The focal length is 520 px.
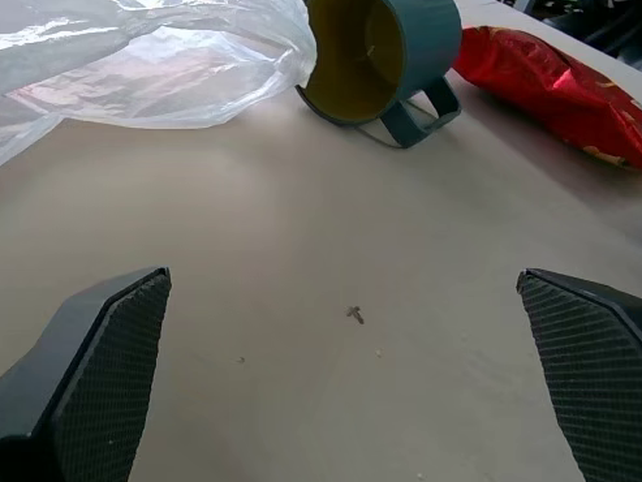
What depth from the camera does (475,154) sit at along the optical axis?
305 millimetres

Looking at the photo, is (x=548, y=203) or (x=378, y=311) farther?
(x=548, y=203)

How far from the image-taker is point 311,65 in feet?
0.87

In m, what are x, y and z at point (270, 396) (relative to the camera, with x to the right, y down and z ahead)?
(-0.015, 0.046, 0.151)

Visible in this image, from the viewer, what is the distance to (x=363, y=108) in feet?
0.97

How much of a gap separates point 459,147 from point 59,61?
21.5cm

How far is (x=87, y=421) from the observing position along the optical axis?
2.50 inches

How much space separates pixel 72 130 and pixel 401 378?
0.16 m

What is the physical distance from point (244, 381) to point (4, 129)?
0.452ft

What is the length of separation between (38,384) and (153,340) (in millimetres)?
31

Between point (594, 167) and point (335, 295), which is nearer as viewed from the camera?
point (335, 295)

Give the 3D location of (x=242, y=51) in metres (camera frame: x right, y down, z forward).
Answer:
(-0.044, -0.105, 0.283)

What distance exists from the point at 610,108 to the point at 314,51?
19.3 centimetres

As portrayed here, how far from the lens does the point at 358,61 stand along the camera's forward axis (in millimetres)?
325

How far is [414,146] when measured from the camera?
11.44 inches

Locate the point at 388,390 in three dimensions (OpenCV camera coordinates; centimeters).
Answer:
(2.2, 4.8, 16.6)

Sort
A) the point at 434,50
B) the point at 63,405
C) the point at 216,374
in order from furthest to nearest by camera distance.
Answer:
the point at 434,50, the point at 216,374, the point at 63,405

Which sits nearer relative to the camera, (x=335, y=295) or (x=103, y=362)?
(x=103, y=362)

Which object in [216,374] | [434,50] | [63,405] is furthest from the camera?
[434,50]

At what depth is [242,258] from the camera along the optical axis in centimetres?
18.8

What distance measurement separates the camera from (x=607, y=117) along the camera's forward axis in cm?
32.7

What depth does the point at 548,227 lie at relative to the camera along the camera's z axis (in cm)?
27.0

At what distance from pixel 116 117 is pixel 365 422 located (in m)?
0.17
